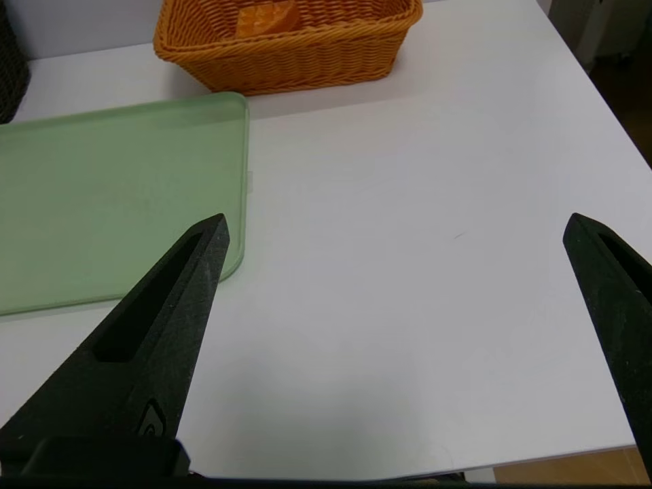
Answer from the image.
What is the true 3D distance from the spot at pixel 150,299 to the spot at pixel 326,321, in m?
0.285 meters
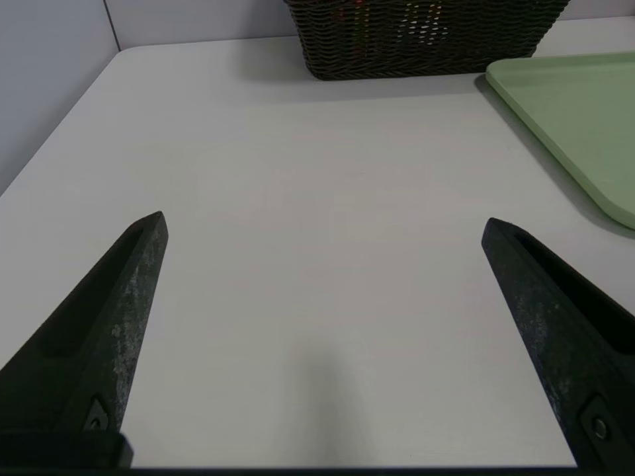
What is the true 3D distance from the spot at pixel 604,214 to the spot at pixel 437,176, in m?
0.107 meters
